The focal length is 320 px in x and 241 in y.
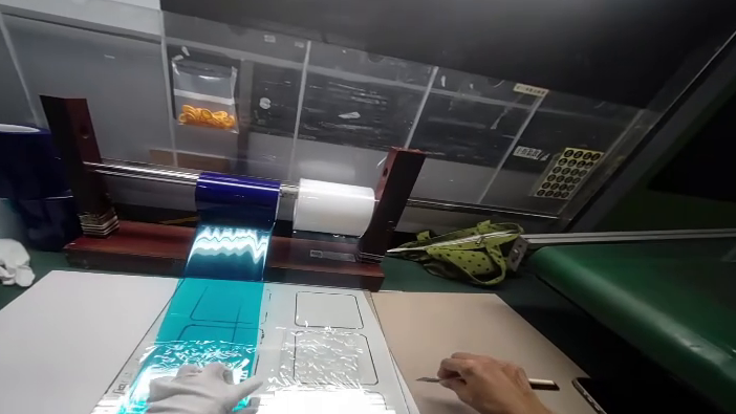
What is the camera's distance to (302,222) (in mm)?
563

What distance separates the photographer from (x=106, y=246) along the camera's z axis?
0.528m

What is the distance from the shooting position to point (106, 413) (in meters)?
0.251

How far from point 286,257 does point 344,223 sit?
5.04 inches

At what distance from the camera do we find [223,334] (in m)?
0.402

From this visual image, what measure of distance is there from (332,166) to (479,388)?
637 mm

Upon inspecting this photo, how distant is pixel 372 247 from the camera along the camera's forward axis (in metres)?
0.621

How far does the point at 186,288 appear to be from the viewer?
0.495 meters

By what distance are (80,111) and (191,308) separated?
41.0cm

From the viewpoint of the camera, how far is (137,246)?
53.9 cm

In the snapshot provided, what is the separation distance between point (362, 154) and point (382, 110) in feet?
0.465

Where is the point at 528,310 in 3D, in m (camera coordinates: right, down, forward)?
(0.337, 0.287, 0.670)

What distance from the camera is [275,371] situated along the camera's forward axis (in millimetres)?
355

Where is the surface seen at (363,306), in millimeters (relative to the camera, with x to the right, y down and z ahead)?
(-7, 239, 561)

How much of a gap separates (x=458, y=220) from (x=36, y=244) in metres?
0.932

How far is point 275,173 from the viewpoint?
2.311 ft

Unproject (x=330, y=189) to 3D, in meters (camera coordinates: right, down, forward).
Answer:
(-0.067, -0.036, 0.577)

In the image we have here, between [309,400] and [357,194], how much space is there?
42.4 cm
